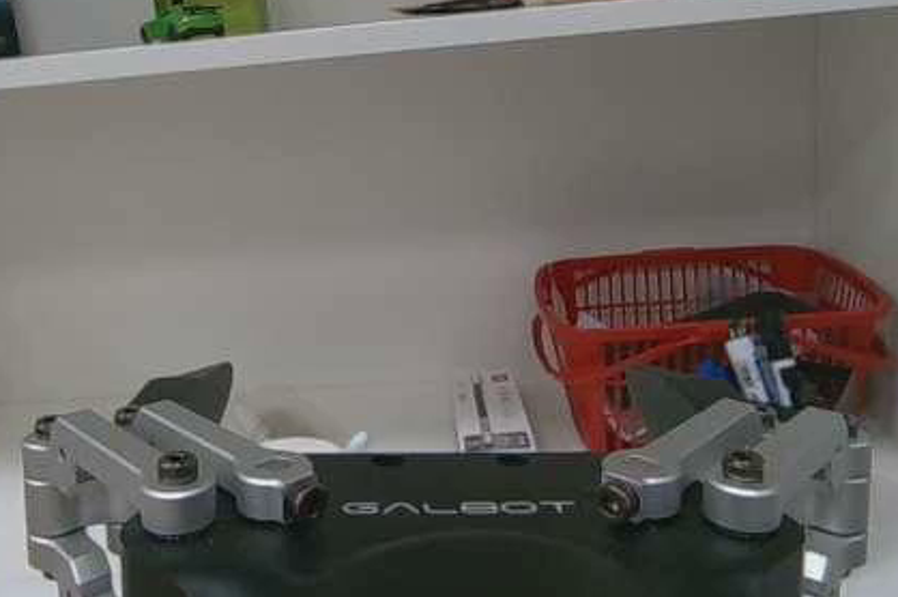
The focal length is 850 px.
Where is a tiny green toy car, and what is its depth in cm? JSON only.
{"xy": [185, 22], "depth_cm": 56.0}
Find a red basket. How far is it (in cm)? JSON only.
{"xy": [654, 286], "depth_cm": 76.8}
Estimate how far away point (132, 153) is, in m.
0.79
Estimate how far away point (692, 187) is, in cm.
75.7
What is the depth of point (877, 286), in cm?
62.7
